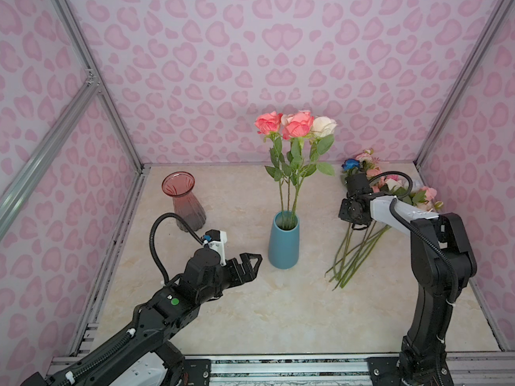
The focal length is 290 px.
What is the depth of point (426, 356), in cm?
63.9
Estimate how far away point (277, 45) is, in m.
0.91
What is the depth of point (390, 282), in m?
0.91
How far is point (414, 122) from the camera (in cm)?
111.9
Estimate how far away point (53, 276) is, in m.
0.79
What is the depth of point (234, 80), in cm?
99.4
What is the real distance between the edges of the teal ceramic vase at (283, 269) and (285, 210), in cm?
23.0
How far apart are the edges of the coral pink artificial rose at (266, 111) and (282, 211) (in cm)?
27.0
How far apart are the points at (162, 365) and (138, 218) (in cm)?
57.3
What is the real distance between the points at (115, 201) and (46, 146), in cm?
41.9
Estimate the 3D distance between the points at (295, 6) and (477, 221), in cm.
87.9
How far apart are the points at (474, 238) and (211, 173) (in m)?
0.97
